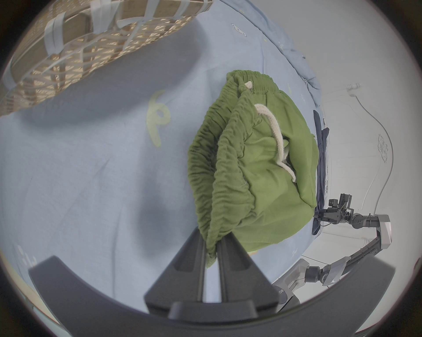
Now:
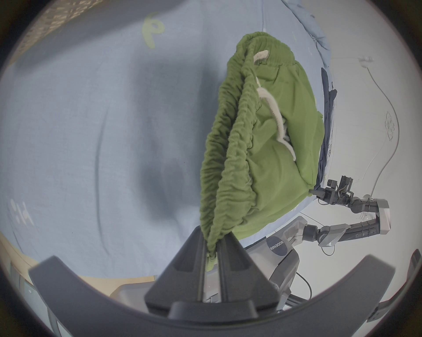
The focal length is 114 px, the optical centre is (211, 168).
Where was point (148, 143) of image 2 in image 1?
[157, 239]
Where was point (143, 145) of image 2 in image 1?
[153, 240]
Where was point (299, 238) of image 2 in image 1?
[301, 281]
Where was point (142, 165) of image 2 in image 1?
[152, 256]
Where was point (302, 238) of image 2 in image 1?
[305, 280]
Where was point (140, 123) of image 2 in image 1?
[150, 223]
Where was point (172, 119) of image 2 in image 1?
[179, 217]
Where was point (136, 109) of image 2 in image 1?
[145, 210]
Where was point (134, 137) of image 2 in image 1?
[144, 235]
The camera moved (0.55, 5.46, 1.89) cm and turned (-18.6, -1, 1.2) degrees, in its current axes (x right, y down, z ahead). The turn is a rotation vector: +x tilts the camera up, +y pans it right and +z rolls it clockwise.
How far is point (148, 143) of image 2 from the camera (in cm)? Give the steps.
Same point in image 1: (157, 239)
Lens distortion: too large to triangulate
Estimated depth ≈ 8.4 cm
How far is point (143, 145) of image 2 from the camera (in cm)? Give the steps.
Same point in image 1: (153, 240)
Lens distortion: too large to triangulate
Estimated depth ≈ 8.3 cm
